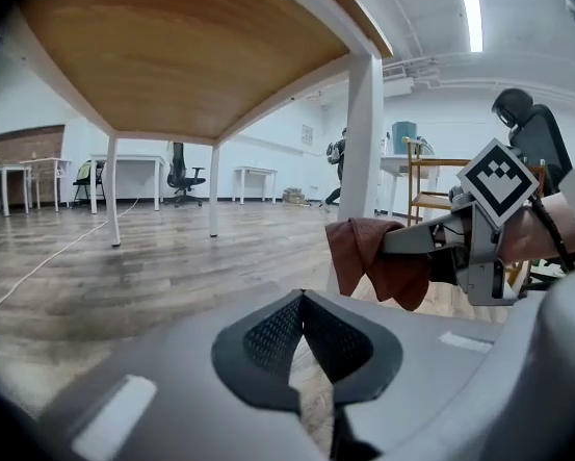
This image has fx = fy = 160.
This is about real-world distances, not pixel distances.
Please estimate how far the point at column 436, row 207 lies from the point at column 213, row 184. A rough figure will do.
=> 54 inches
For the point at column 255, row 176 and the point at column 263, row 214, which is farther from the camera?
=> the point at column 255, row 176
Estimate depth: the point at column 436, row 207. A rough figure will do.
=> 23 inches
